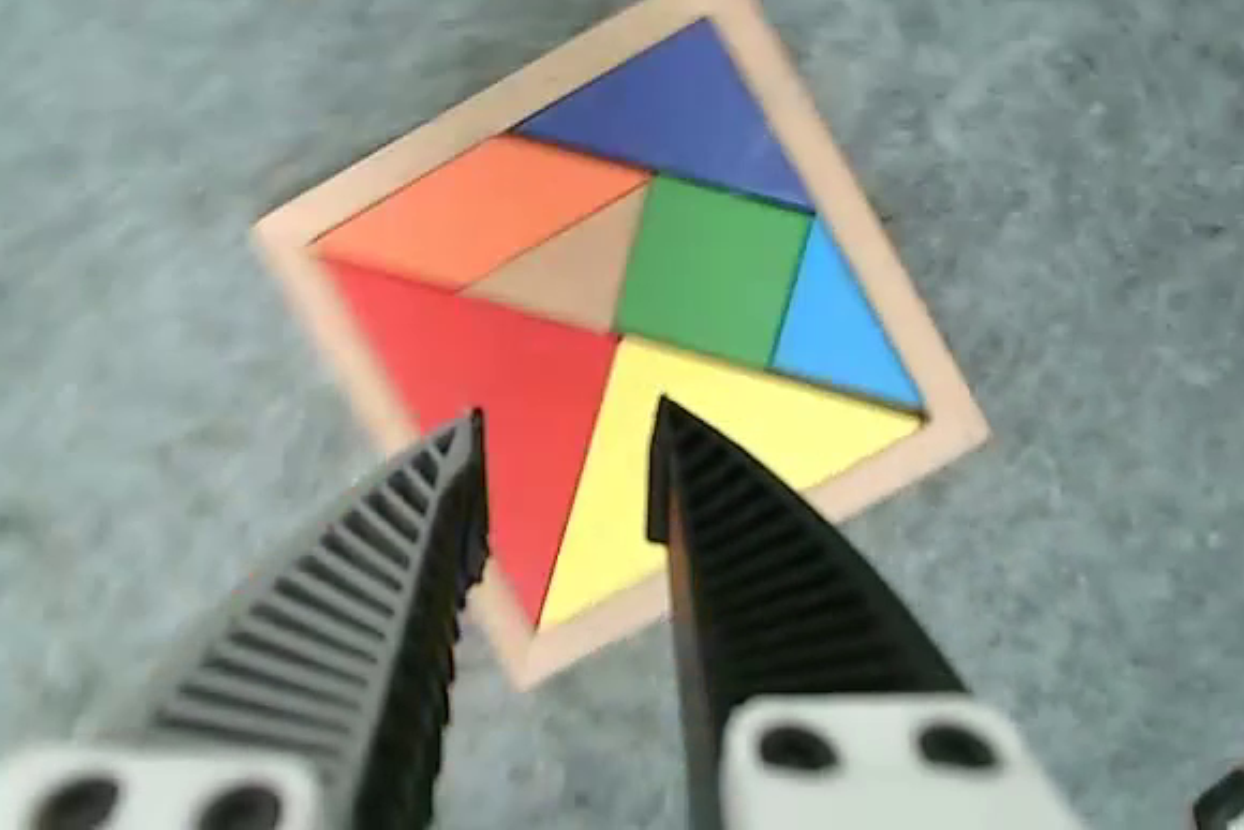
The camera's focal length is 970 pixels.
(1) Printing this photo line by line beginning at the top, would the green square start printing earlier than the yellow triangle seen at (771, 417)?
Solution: Yes
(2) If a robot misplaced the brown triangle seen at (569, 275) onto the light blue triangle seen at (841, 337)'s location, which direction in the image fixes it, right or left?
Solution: Left
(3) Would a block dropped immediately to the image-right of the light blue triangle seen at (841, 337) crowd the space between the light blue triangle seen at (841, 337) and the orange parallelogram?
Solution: No
